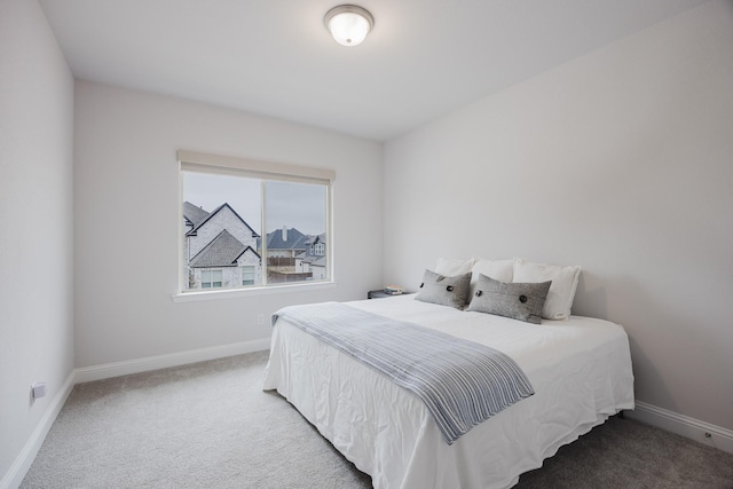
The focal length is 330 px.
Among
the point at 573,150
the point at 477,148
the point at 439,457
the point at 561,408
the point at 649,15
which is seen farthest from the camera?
the point at 477,148

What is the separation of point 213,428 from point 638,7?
3694 mm

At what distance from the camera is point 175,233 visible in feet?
10.5

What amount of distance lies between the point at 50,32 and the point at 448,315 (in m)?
3.30

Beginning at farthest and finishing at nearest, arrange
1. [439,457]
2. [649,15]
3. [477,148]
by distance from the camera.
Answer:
[477,148] > [649,15] > [439,457]

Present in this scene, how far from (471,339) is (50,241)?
9.13 feet

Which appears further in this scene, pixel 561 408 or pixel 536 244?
pixel 536 244

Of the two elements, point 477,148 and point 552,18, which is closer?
point 552,18

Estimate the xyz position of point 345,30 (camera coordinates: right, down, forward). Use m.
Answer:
(-0.13, -1.33, 2.06)

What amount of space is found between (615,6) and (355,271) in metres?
3.38

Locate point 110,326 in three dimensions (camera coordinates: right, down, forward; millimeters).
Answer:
(-2254, 726, 2922)

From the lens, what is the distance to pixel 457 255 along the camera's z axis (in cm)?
350

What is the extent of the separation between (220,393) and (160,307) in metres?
1.11

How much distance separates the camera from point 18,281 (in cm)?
171

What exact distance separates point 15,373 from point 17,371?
3 cm

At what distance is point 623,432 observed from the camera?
211cm

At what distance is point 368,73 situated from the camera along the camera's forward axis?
9.01 ft

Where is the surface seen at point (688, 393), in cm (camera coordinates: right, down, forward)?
(201, 93, 206)

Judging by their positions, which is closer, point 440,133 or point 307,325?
point 307,325

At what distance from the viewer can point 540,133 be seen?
2.79m

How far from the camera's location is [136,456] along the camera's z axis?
1865 millimetres

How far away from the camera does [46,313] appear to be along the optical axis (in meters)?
2.12

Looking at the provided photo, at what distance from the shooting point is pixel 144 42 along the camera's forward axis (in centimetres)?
231
